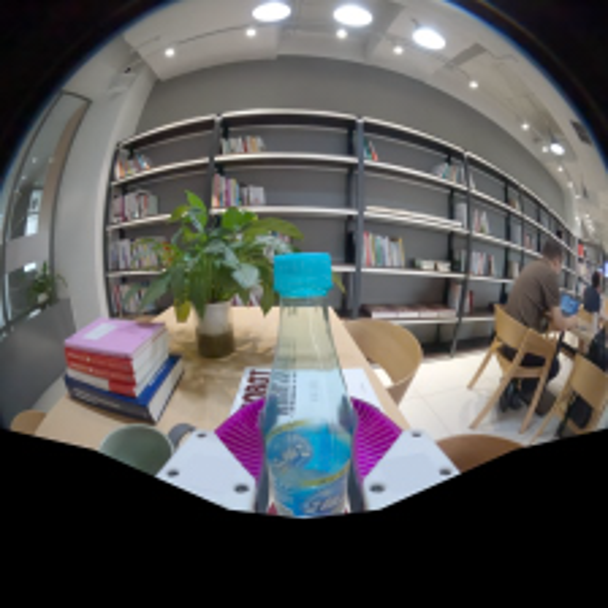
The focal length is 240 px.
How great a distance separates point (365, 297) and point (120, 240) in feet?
7.841

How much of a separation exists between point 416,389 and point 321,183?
177.3 centimetres

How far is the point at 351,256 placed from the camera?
186.7cm

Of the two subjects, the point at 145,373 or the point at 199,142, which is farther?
the point at 199,142

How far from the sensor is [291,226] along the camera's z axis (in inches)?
21.76

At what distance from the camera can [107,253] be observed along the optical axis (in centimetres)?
149.2

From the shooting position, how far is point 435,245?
1.960m

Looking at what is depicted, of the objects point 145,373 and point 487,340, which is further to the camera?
point 487,340

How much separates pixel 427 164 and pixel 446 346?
182.4 centimetres

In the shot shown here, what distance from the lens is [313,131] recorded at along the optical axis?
162.9 cm

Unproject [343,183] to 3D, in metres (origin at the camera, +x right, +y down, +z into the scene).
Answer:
(0.318, -0.997, 1.778)

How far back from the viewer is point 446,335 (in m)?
2.201

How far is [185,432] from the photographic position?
0.657 feet

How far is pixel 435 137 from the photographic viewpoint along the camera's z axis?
141.8cm

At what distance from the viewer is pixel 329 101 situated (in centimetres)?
154.9

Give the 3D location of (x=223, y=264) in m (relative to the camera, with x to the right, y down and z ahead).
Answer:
(-0.134, -0.064, 0.375)

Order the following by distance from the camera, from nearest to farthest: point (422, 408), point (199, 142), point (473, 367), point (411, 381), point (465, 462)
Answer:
point (465, 462) → point (411, 381) → point (422, 408) → point (199, 142) → point (473, 367)

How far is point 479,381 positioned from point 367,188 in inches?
74.69

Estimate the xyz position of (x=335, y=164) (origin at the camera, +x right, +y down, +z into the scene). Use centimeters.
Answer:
(23.0, -105.9, 157.9)

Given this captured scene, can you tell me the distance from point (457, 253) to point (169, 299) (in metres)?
2.742

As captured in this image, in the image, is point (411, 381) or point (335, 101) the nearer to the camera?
point (411, 381)

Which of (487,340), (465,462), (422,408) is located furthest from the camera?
(487,340)

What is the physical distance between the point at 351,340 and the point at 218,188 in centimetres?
149.2
